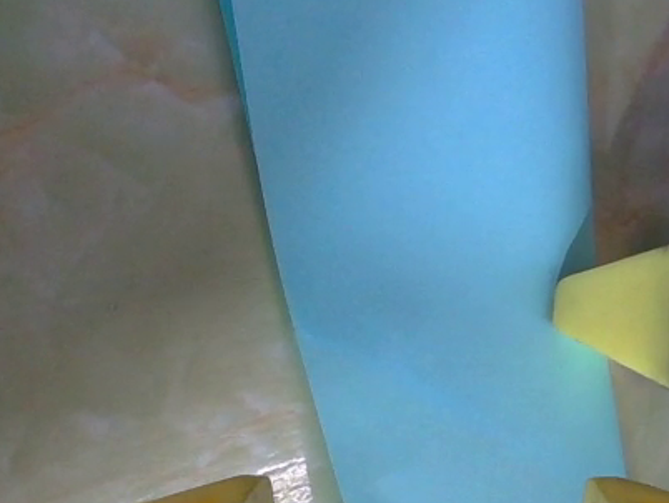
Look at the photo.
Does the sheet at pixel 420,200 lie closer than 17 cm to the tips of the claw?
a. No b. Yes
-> b
